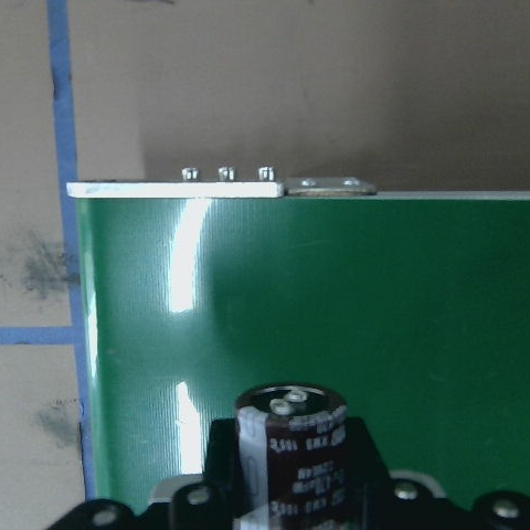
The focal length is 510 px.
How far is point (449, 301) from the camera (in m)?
0.190
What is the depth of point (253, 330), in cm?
19.8
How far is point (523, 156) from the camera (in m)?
0.241
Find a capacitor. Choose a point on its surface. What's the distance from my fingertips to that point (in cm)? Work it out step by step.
Where the fingertips would meet: pixel (285, 450), depth: about 16.0 cm
Capacitor: pixel (290, 424), depth: about 13.0 cm
Forward = object depth - fingertip depth = 13.0 - 16.0 = -3.0 cm
Right of the fingertips: about -0.1 cm
Down from the fingertips: about -1.8 cm
Distance = sqrt(forward^2 + right^2 + down^2) = sqrt((-3.0)^2 + (-0.1)^2 + (-1.8)^2) = 3.5 cm
